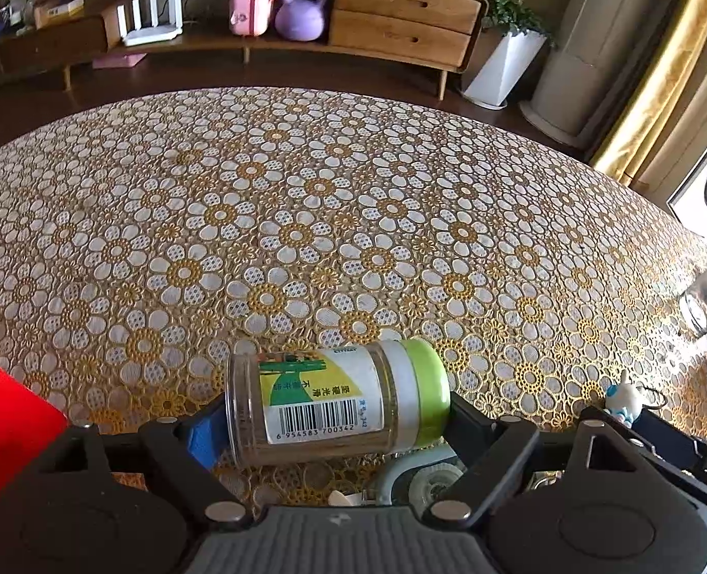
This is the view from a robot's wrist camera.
Please report the distance between the lens and the desk at pixel (x=291, y=211). Report lengths in cm.
Answer: 23.1
Depth ordering question: the point at (x=93, y=321) in front of the point at (x=463, y=522) relative to the camera? Return a boolean.
Answer: False
Give me the direct distance from the desk at pixel (x=291, y=211) to the jar at pixel (x=338, y=398). Report lengths in cm.
Answer: 14.0
the depth at the jar at pixel (x=338, y=398), in cm?
Answer: 12.2
Is the point at (x=27, y=155) set back farther from the camera than the point at (x=70, y=96)? Return a boolean.
Answer: False
